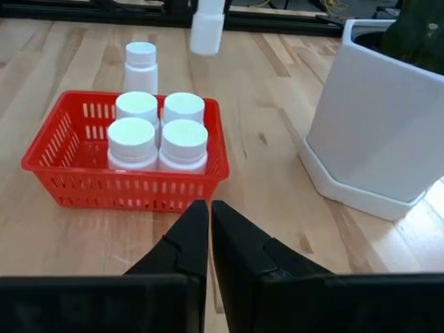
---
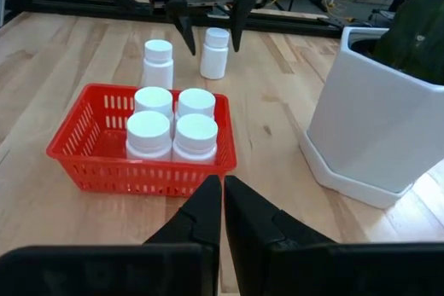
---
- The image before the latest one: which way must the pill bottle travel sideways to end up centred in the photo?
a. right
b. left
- a.
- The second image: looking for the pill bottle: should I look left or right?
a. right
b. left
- b.
